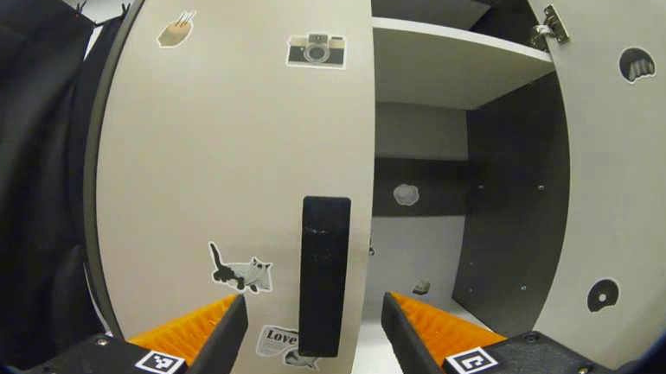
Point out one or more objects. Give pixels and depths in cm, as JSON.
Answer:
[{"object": "cat sticker", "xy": [238, 271], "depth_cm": 19.7}, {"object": "bottom shelf", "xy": [383, 366], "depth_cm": 30.7}]

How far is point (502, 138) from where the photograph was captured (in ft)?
1.259

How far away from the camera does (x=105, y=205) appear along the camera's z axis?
7.50 inches

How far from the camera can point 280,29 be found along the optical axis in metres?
0.193

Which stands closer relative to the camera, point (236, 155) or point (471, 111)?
point (236, 155)

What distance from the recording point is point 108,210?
19.1 cm

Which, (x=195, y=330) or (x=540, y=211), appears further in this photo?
(x=540, y=211)

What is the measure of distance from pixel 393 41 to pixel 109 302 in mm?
436

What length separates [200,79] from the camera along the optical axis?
0.191 metres

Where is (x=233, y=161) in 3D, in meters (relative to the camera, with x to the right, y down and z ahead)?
(-0.074, -0.020, 0.194)

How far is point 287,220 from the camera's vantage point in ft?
0.644

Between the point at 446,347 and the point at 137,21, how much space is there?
15.16 inches

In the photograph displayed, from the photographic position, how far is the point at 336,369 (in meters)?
0.200

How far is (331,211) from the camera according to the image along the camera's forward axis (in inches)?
6.39

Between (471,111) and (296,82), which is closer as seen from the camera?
(296,82)

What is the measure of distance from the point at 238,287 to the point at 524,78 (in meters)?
0.432

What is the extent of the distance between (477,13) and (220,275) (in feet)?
1.852

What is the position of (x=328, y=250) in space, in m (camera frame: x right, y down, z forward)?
(-0.003, 0.043, 0.163)
